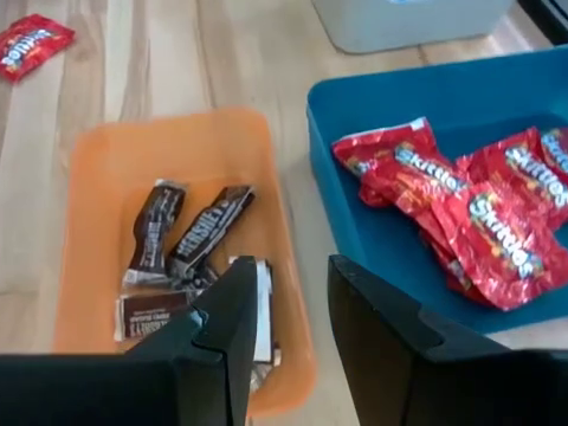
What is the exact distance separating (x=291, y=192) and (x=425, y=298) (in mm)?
124

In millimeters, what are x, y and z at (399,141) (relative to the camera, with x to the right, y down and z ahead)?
(93, -58, 315)

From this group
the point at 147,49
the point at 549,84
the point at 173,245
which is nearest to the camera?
the point at 173,245

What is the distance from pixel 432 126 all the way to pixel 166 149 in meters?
0.221

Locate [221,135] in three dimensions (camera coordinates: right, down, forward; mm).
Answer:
(-45, -55, 273)

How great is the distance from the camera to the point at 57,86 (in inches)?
13.89

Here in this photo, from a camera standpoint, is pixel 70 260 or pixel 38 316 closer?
pixel 70 260

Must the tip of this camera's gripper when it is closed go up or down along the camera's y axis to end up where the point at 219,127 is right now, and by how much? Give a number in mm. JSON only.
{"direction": "up", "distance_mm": 78}

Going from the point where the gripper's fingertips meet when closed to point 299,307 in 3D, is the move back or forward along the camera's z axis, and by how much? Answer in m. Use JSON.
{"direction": "forward", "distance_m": 0.088}

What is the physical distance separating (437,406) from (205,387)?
0.034 meters

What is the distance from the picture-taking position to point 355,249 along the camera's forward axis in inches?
8.59

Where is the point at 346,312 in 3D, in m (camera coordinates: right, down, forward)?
(0.014, 0.023, 0.090)

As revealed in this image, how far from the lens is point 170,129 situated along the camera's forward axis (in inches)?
10.32

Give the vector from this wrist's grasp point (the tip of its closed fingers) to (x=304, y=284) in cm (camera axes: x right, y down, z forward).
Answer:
(0.9, 3.2, 16.1)

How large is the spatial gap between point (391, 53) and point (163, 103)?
22.9 centimetres

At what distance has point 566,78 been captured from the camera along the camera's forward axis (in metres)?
0.324

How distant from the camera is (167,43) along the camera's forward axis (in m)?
0.387

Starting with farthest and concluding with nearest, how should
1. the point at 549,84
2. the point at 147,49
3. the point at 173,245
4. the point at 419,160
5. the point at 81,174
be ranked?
the point at 147,49 > the point at 549,84 > the point at 419,160 > the point at 173,245 > the point at 81,174

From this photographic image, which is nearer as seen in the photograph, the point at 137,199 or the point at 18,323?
the point at 18,323

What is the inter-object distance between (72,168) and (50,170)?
10.0 cm

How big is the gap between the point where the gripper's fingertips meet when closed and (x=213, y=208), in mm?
178

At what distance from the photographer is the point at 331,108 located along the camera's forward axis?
0.291 metres

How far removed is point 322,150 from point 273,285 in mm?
93

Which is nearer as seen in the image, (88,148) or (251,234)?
(88,148)

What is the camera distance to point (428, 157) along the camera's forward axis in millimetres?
302

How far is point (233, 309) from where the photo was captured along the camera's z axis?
7.1 cm

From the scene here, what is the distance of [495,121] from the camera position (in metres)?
0.344
